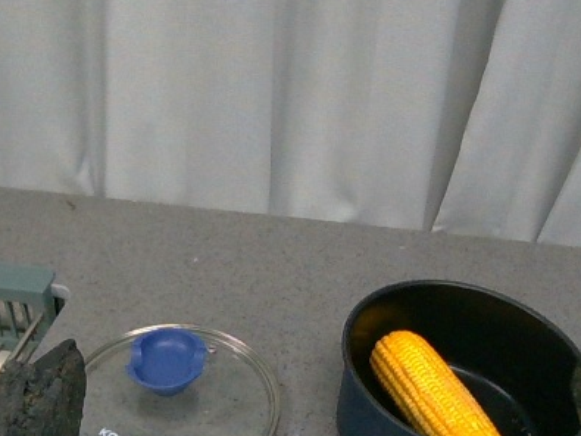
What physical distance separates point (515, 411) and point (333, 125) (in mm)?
354

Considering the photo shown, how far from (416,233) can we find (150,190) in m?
0.329

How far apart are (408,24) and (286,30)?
124 millimetres

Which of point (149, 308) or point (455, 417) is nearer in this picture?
point (455, 417)

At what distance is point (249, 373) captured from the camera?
0.488 m

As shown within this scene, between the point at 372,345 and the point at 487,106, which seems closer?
the point at 372,345

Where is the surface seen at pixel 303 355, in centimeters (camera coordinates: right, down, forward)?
(1.2, 12.2, 51.5)

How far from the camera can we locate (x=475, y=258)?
26.63 inches

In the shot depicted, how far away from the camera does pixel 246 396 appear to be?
1.522 ft

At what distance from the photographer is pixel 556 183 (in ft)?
2.239

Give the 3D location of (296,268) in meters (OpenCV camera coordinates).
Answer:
(0.006, 0.055, 0.630)

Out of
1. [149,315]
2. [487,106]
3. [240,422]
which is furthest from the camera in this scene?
[487,106]

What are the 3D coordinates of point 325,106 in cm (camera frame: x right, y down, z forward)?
(3.8, -12.2, 65.9)

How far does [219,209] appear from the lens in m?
0.724

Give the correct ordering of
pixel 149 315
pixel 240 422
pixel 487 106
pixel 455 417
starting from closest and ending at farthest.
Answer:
pixel 455 417 < pixel 240 422 < pixel 149 315 < pixel 487 106

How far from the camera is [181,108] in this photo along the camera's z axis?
666 millimetres

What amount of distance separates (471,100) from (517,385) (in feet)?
1.024

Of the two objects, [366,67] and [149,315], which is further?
[366,67]

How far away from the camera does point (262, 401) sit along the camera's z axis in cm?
46.2

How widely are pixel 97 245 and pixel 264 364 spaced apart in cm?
25.7

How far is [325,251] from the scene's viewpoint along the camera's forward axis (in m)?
0.663

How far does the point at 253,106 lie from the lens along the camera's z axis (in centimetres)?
65.3

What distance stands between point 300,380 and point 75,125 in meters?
0.419
